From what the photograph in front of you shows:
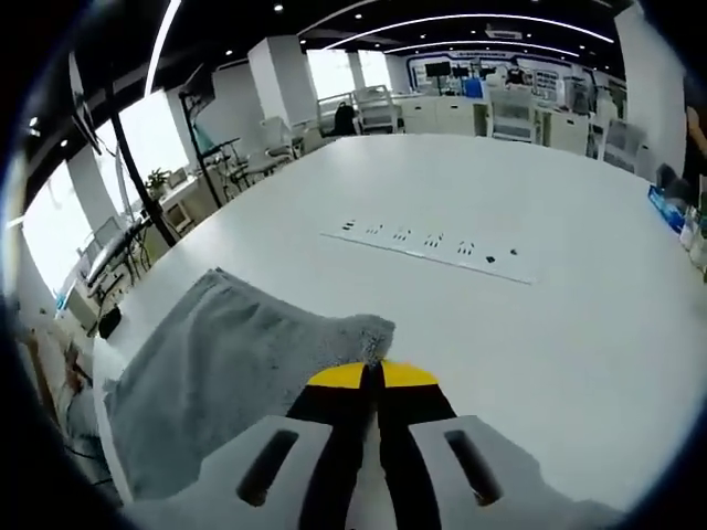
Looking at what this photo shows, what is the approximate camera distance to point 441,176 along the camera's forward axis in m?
0.418

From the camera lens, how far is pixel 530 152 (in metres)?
0.467

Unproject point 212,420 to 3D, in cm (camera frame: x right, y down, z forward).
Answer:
(-13.2, 14.1, 13.2)

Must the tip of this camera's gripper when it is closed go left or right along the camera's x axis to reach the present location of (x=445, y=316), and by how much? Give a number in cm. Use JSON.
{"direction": "right", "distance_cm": 6.1}

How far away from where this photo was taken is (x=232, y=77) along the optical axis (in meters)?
3.068

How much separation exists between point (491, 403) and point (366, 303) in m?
0.149

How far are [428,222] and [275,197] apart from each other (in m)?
0.384

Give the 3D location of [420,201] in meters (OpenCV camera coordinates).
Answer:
(0.087, -0.090, 0.357)

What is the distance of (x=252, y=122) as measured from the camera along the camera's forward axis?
378.0 centimetres

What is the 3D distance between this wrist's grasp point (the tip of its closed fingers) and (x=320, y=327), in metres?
0.091

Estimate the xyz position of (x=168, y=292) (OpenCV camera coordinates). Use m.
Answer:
(-0.373, 0.065, 0.322)

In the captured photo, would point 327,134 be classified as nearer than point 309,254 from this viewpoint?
No

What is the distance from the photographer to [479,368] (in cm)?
15.1

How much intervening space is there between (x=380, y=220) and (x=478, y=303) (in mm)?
190

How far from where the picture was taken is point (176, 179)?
2.010 m

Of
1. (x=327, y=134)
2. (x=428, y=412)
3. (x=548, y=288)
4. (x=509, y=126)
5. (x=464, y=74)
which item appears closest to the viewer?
(x=428, y=412)

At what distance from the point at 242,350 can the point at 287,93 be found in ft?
14.854

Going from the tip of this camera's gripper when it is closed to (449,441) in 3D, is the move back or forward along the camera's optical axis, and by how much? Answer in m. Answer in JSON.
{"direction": "back", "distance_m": 0.076}

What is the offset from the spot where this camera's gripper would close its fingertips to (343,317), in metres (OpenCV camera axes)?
(-0.032, 0.001, 0.089)

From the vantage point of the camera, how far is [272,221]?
0.420 meters

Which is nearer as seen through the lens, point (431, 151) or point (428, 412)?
point (428, 412)

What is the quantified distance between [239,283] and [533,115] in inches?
100.59

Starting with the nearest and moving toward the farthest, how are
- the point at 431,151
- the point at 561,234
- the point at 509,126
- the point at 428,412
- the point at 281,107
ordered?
the point at 428,412 → the point at 561,234 → the point at 431,151 → the point at 509,126 → the point at 281,107

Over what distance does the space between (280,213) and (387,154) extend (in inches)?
13.34

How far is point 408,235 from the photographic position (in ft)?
0.968

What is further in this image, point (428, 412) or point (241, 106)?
point (241, 106)

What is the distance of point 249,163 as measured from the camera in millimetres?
2693
